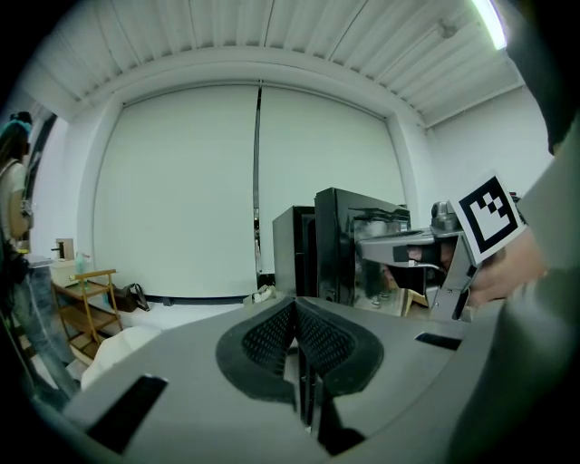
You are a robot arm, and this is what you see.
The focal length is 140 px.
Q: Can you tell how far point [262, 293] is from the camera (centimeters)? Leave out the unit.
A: 93.8
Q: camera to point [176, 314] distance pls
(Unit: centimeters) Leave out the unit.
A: 79.3
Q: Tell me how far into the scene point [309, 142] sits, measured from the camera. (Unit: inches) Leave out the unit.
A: 45.6
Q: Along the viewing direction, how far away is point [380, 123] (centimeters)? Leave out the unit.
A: 143.5
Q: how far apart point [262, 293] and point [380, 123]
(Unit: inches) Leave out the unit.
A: 99.0
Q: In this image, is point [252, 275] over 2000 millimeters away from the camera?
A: No
